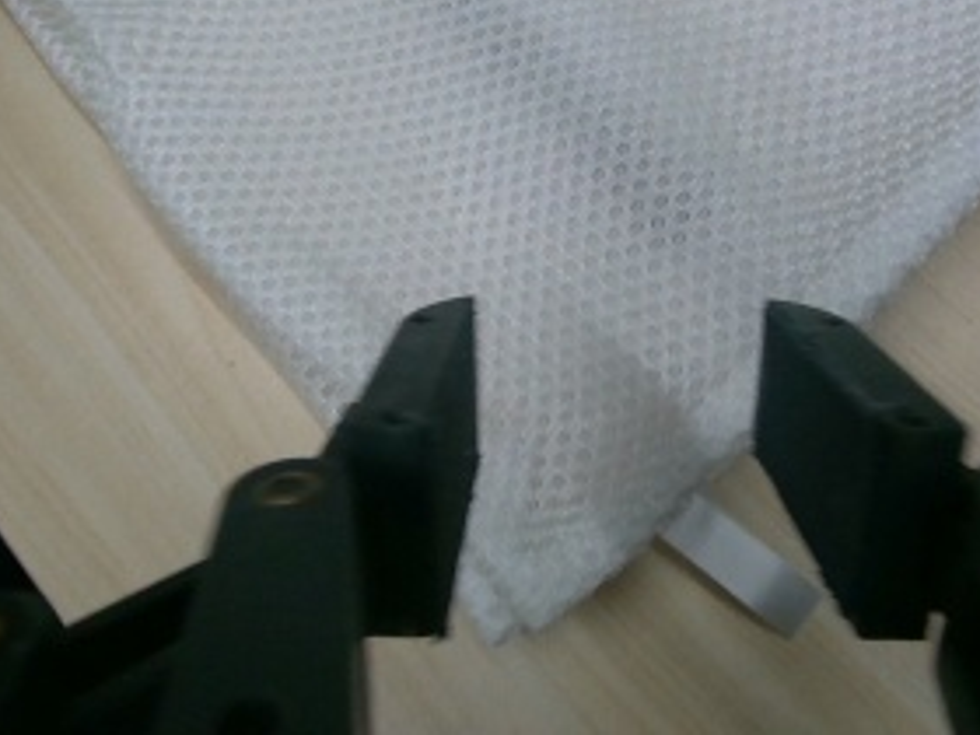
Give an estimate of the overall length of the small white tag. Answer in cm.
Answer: 2.8 centimetres
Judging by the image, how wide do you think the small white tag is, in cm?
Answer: 1.0 centimetres
